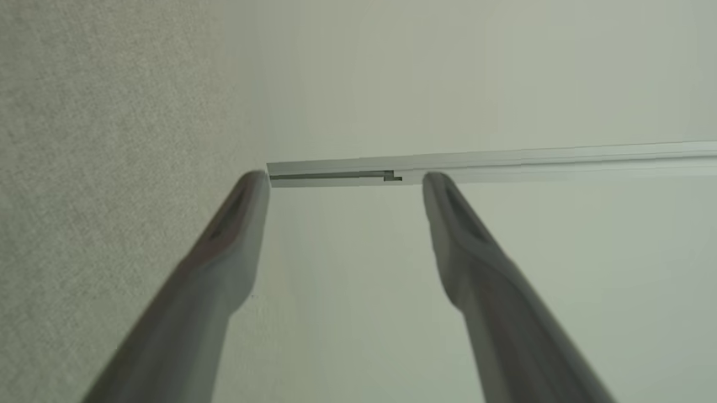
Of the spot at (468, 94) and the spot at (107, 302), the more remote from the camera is the spot at (468, 94).
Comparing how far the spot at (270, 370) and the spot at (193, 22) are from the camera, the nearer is the spot at (193, 22).
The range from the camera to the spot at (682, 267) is 68.6 centimetres.
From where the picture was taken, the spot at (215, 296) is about 7.6 centimetres away.
